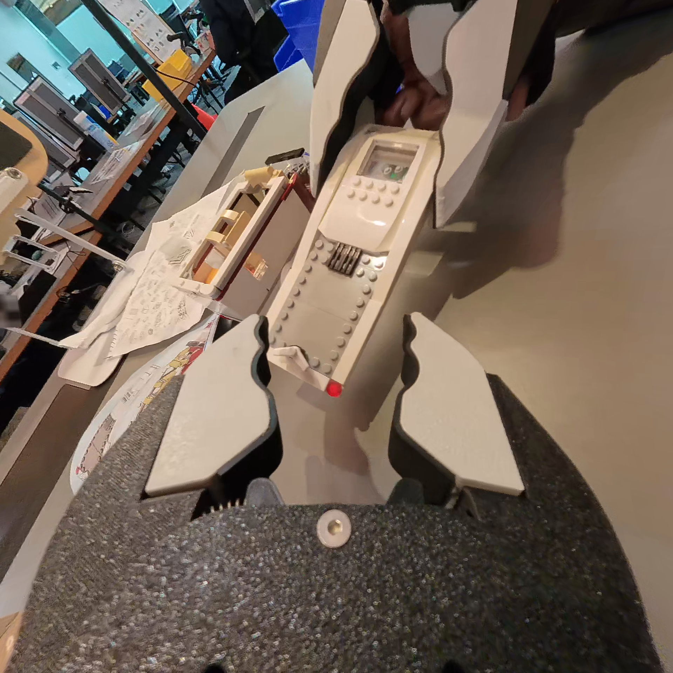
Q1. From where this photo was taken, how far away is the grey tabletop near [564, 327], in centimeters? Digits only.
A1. 15.0

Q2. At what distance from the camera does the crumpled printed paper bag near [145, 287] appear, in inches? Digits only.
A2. 15.3

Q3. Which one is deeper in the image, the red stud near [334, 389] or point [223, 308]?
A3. point [223, 308]

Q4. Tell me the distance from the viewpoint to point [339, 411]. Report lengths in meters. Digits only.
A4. 0.188

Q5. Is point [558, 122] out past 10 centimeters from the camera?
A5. yep

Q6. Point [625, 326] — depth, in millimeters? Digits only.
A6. 138

